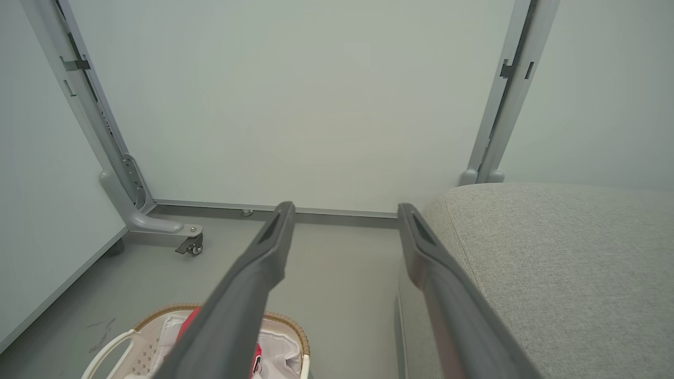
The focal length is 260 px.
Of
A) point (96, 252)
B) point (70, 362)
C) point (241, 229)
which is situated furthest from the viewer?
point (241, 229)

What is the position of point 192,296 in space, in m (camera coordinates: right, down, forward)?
(-0.352, 0.264, 0.625)

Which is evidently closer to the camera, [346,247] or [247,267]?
[247,267]

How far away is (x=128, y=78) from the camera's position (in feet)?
2.05

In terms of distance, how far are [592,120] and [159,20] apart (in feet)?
3.33

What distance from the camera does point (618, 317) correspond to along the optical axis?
0.20 meters

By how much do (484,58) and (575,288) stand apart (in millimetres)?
495

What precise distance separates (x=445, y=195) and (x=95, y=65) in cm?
86.1

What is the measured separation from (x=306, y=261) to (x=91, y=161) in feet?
1.92

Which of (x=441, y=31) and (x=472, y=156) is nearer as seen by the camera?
(x=441, y=31)

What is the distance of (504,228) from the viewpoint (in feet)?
1.03

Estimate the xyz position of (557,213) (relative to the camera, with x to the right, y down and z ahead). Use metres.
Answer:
(0.283, 0.032, 0.322)

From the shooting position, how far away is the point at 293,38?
55.3 centimetres

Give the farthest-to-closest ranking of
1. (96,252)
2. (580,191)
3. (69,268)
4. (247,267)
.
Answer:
(96,252)
(69,268)
(580,191)
(247,267)

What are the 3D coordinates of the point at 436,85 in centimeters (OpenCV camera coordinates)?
(22.6, -23.4, 57.9)

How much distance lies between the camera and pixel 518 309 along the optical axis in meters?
0.23

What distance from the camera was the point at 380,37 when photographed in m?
0.54

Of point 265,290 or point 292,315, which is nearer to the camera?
point 265,290

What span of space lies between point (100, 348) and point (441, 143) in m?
0.90

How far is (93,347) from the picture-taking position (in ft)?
1.70

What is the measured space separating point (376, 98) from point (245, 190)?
46.5 cm

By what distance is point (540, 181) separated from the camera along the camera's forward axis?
2.211 ft

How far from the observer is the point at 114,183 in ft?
2.11
